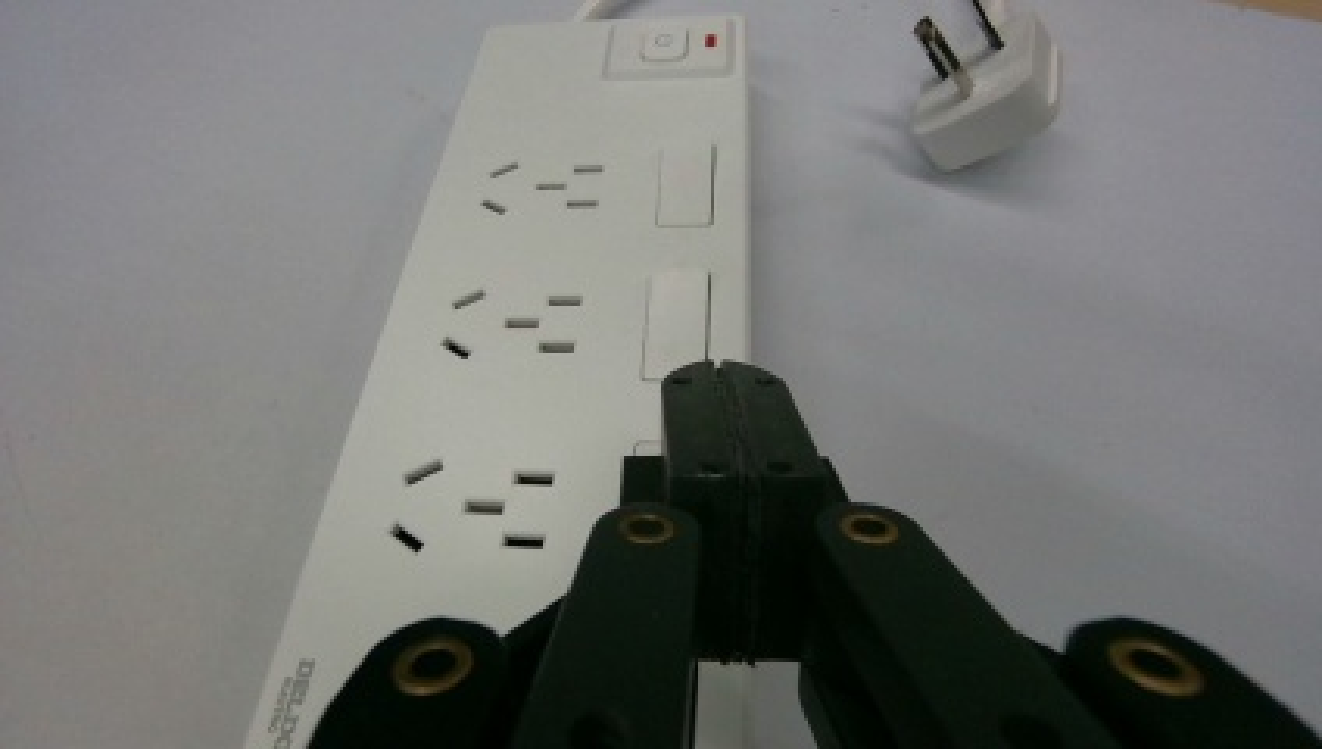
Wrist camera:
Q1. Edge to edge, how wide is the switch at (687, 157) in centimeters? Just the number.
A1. 1.3

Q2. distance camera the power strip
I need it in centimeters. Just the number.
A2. 15.8

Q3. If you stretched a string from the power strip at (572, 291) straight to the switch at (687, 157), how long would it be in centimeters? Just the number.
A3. 5.1

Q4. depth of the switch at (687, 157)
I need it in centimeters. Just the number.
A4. 17.8

